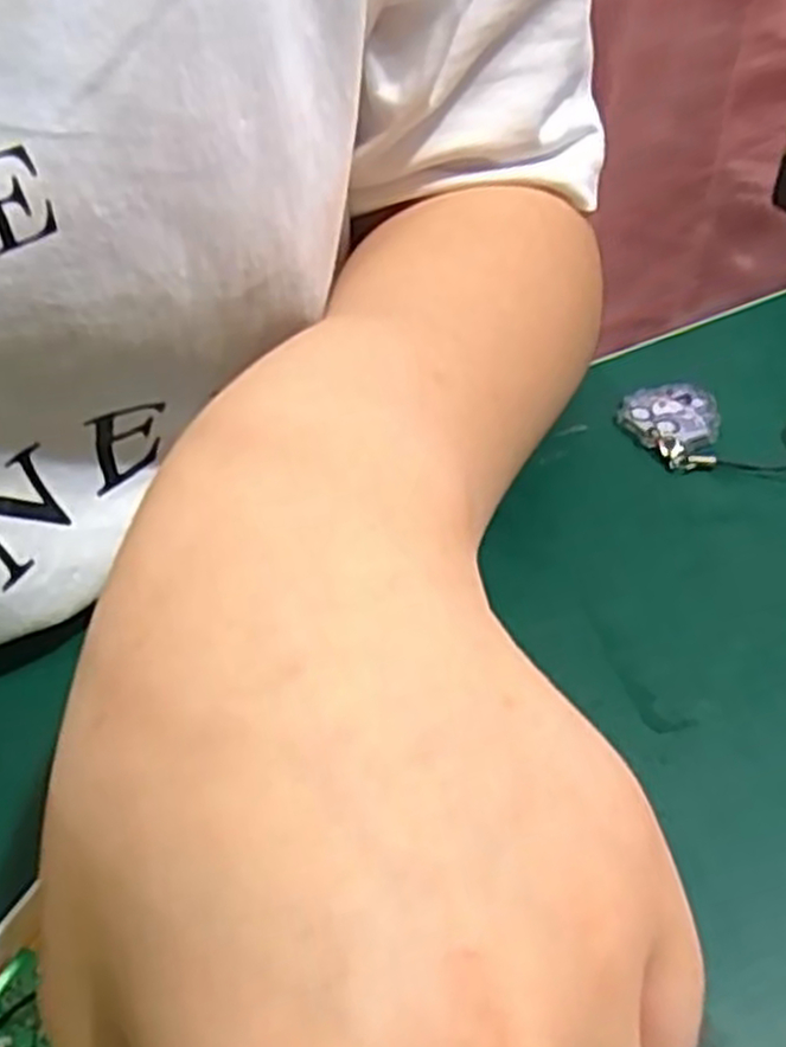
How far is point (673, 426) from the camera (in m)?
0.303
